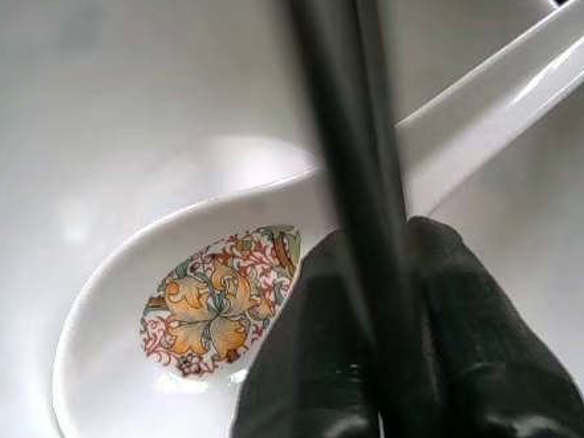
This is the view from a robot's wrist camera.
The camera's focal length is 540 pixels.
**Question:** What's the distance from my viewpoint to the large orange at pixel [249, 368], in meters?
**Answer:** not in frame

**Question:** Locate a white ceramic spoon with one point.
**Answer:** [495, 94]

